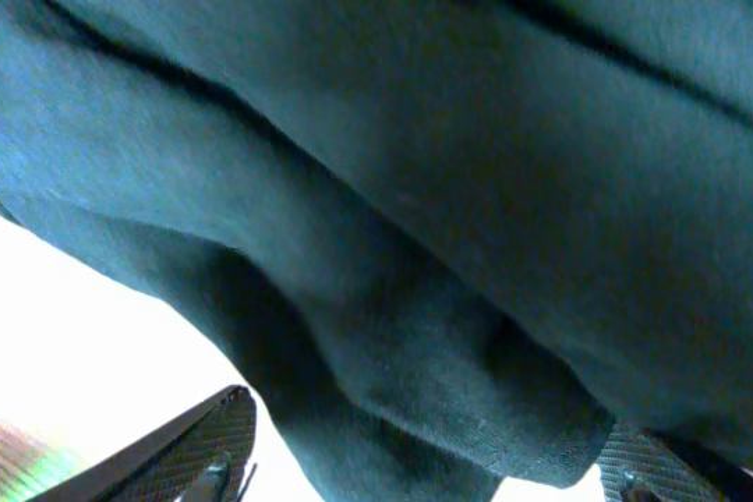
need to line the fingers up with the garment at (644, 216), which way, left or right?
right

